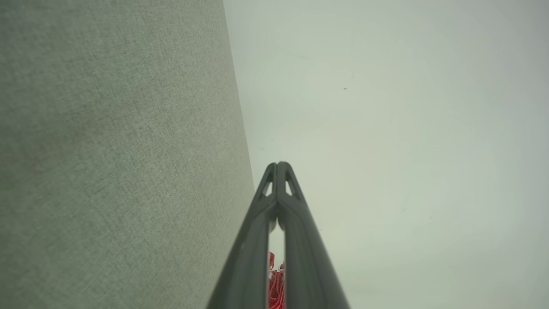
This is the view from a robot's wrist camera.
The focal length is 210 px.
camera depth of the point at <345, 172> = 67.8 cm
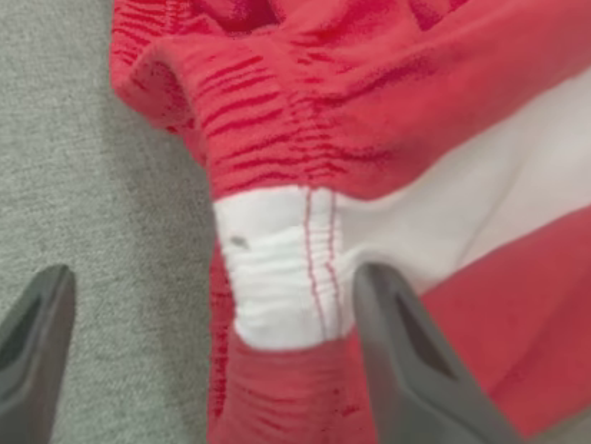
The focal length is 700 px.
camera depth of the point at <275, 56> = 12.2 cm
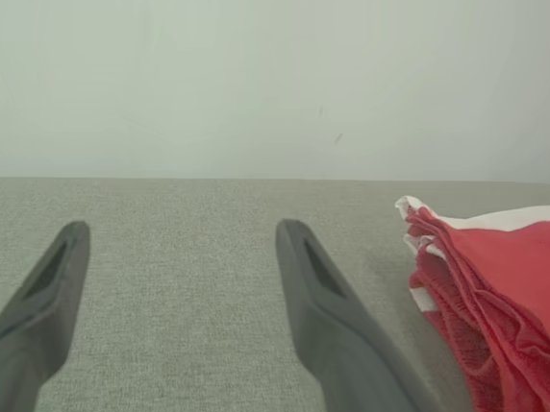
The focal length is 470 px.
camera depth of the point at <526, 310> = 24.3 cm
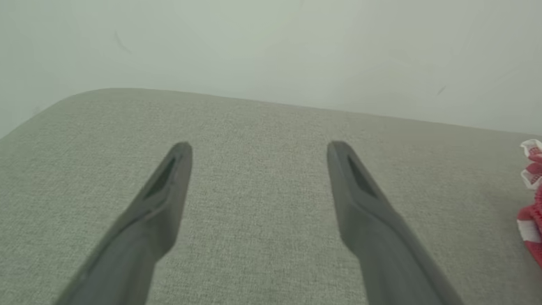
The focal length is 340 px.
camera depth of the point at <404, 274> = 7.0 cm
